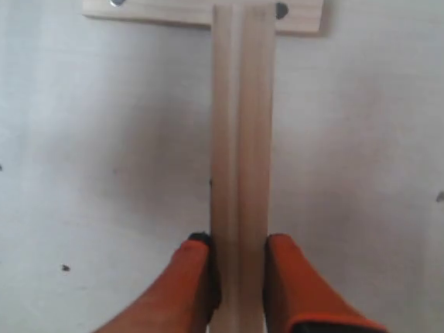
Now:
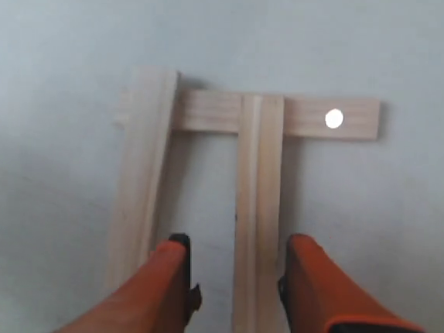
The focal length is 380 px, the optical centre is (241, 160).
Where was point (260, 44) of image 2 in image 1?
out of view
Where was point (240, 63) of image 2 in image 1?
out of view
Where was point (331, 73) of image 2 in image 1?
out of view
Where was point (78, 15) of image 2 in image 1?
out of view
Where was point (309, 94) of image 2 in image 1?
out of view
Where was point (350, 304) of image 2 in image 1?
on the gripper
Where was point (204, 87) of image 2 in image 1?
out of view
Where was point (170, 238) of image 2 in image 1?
on the gripper
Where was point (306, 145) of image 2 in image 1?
out of view
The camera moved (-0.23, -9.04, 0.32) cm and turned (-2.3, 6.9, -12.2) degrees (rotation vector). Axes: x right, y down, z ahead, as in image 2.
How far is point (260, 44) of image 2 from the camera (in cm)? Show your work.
In image 1: out of view, so can't triangulate
Depth ~ 16.2 cm
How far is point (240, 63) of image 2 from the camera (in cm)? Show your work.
In image 1: out of view, so can't triangulate
Depth ~ 16.3 cm
